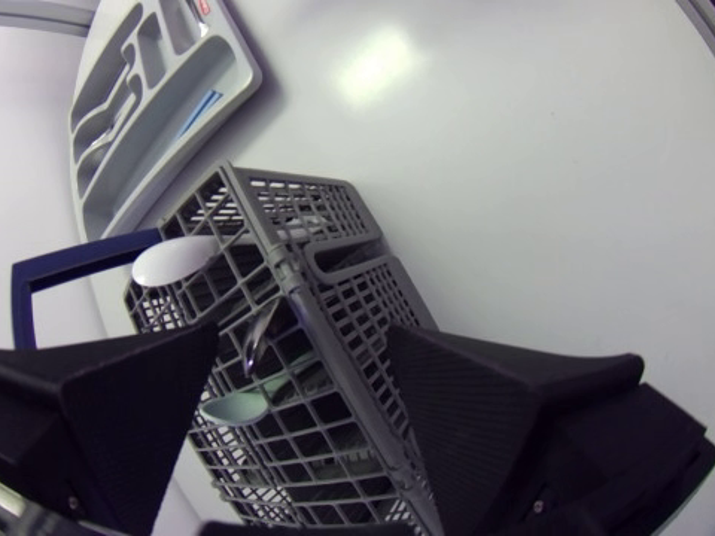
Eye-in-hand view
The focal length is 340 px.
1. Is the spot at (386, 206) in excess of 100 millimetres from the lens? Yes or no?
yes
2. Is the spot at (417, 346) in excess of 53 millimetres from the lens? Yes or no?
yes
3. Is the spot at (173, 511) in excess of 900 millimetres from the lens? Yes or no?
no
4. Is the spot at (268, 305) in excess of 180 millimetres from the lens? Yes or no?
no
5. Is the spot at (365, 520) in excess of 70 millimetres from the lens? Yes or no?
yes
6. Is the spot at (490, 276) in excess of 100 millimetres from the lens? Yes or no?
yes
